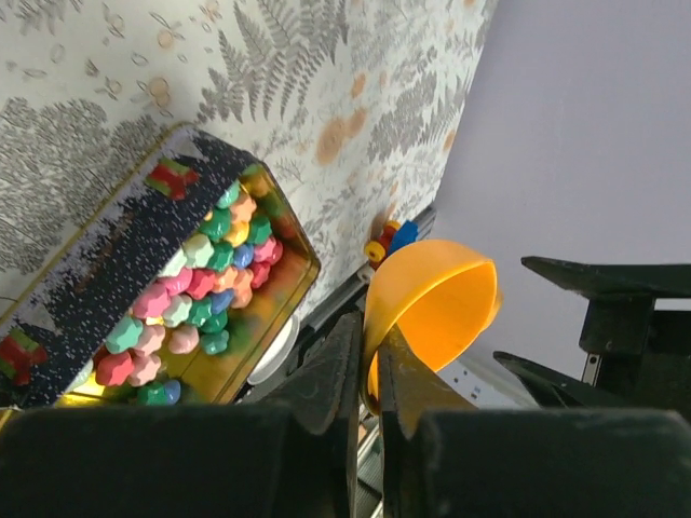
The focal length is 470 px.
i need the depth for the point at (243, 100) The camera is 0.306 m from the point at (243, 100).
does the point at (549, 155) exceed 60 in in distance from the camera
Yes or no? no
